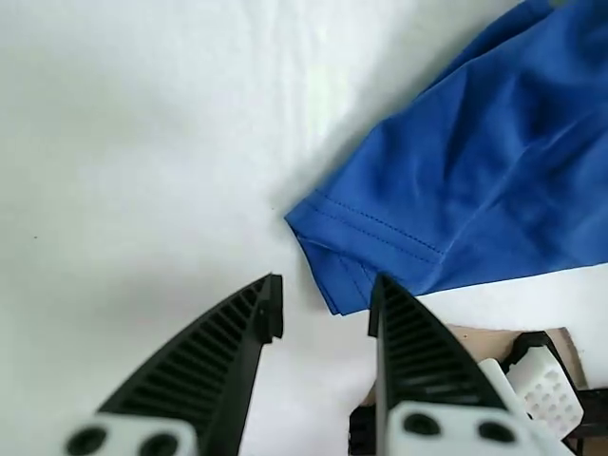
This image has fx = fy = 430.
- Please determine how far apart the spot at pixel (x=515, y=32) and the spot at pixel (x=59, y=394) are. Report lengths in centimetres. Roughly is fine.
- 29cm.
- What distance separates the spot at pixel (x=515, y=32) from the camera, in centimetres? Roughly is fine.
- 17cm.
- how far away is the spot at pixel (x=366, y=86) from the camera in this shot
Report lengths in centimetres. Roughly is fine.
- 18cm.
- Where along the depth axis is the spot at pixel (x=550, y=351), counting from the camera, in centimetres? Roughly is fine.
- 24cm.
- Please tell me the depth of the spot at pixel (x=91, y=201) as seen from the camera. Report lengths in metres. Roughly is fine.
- 0.20m.
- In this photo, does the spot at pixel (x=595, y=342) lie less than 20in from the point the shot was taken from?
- Yes.
